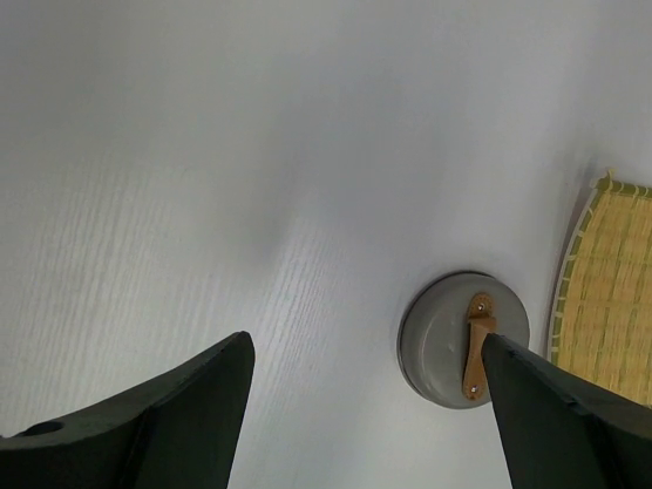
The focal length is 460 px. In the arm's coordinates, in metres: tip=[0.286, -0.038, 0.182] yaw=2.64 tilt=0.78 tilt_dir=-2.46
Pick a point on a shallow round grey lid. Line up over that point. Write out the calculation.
Shallow round grey lid: at (434, 334)
Going straight down, the gripper lands at: (283, 274)
Offset right in the image ≈ 0.104 m
Offset up in the image ≈ -0.044 m
Image right, in the arm's axes = (cos(yaw), sin(yaw)) = (cos(2.64), sin(2.64)) = (-0.877, 0.481)
Image up, in the arm's axes = (-sin(yaw), cos(yaw)) = (-0.481, -0.877)
Move = offset right × image right + offset up × image up = 0.104 × (-0.877, 0.481) + (-0.044) × (-0.481, -0.877) = (-0.070, 0.089) m
Target = tip + move = (0.286, -0.038) + (-0.070, 0.089) = (0.216, 0.051) m
Length of the move = √((-0.070)² + 0.089²) = 0.113 m
Already lined up (within 0.02 m)? 0.113 ≥ 0.02, so no
